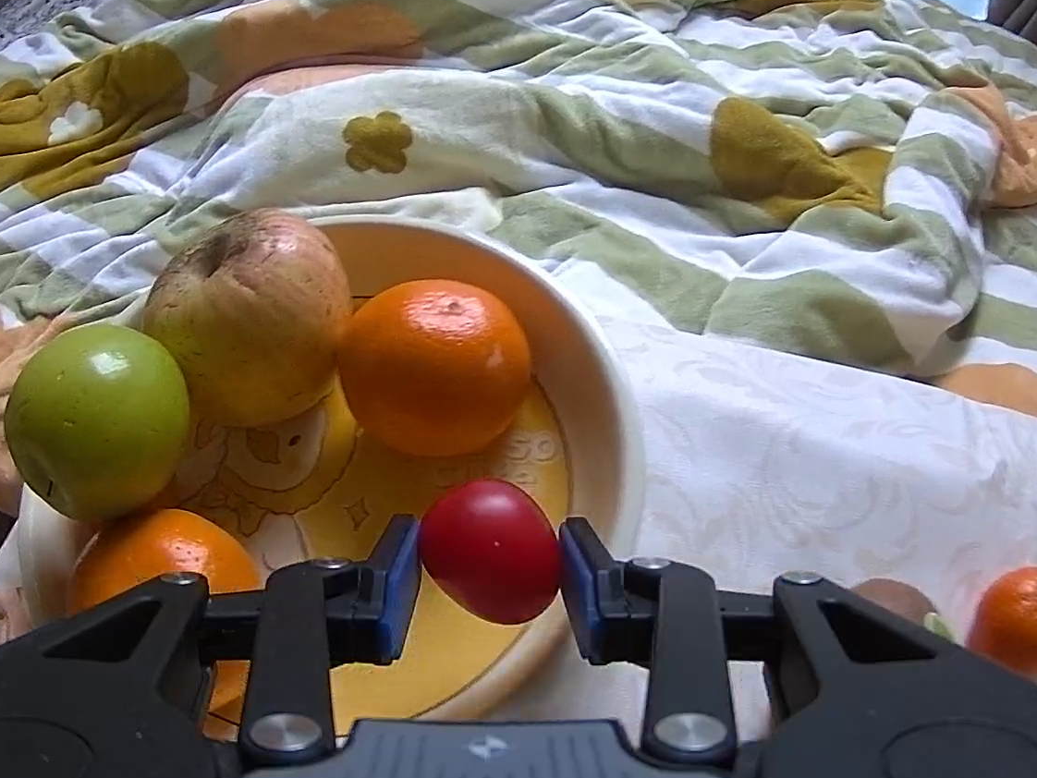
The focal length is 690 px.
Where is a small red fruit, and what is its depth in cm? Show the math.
Location: (488, 545)
Edges: (441, 497), (547, 604)
Size in the image = sqrt((547 - 441)^2 + (604 - 497)^2) = 151 px
True size: about 3.0 cm
Depth = focal length * true size / size in the image = 690 * 3.0 / 151 = 13.7 cm
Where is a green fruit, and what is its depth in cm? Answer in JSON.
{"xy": [98, 404], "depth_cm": 15.0}
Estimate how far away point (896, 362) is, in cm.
40.2
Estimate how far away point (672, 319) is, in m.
0.471
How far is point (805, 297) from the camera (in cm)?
40.0
